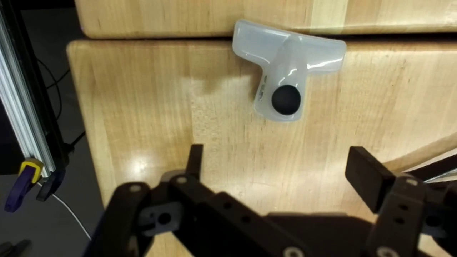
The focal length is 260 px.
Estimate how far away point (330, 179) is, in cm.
27.0
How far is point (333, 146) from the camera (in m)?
0.252
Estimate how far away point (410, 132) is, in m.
0.247
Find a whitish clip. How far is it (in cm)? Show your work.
Pixel: (282, 64)
Opposite edges: (272, 120), (291, 32)
Size in pixels = √((291 − 272)² + (120 − 32)²) = 90 px
Physical size ≈ 6.5 cm
Depth = focal length × physical size / size in pixels = 260 × 6.5 / 90 = 18.8 cm
